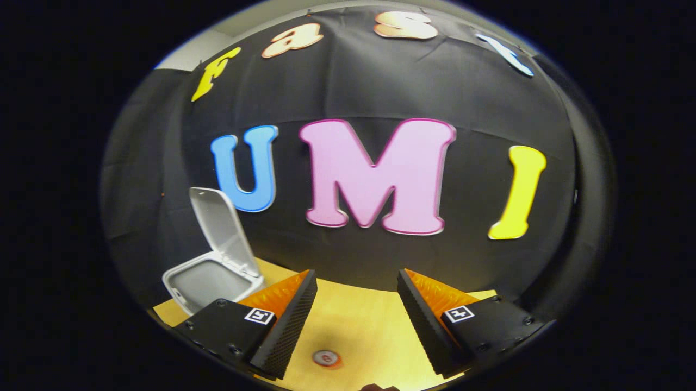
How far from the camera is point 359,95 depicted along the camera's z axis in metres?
0.335

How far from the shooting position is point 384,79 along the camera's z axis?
0.309 m

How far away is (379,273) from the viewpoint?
0.508m

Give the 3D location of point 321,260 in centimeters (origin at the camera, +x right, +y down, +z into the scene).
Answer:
(-10.0, 23.1, 54.6)

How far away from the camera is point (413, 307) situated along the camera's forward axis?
89 mm

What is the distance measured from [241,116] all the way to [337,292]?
77.9 centimetres

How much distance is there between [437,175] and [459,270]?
1.162ft

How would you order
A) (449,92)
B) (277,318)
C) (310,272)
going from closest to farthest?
(277,318) < (310,272) < (449,92)

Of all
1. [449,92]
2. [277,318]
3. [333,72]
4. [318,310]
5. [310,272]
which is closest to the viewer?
[277,318]

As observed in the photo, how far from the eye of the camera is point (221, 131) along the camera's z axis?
0.416 meters

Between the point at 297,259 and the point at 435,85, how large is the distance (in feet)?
2.434

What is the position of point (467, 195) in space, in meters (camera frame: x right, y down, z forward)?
(0.282, -0.013, 0.351)

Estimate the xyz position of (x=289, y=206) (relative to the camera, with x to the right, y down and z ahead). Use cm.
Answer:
(-17.9, 1.8, 48.1)

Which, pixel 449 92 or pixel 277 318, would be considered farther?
pixel 449 92

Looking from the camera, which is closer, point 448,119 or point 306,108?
point 448,119

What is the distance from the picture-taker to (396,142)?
1.147 feet

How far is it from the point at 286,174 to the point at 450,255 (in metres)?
0.528

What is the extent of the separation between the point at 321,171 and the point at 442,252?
413mm

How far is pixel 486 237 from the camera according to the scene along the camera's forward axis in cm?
36.9

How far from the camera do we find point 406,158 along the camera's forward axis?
0.356 meters

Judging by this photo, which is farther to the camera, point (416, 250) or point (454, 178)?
point (416, 250)

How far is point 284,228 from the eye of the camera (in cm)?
52.3

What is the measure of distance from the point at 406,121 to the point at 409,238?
12.72 inches
